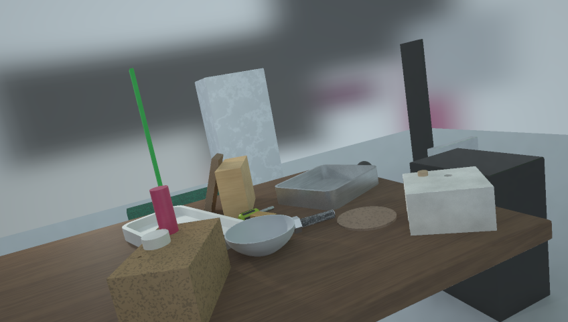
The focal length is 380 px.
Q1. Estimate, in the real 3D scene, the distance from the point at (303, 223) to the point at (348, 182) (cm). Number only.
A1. 15.3

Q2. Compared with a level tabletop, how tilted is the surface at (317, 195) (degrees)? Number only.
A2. 90

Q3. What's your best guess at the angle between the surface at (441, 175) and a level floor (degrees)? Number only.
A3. 1

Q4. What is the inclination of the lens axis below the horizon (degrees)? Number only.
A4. 11

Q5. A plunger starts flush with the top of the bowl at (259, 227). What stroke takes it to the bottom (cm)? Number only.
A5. 3.1

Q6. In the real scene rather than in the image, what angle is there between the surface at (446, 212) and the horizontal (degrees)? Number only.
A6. 90

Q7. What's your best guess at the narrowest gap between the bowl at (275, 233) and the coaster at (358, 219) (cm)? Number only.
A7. 8.3

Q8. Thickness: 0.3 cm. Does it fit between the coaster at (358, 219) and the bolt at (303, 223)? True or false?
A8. True.

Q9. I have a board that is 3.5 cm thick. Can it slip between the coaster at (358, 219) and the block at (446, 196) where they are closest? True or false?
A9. False.

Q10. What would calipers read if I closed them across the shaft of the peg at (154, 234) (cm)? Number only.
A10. 3.4

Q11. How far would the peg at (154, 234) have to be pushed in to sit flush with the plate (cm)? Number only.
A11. 1.3

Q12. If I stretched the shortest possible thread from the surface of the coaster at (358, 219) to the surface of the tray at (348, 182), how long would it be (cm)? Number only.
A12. 3.5

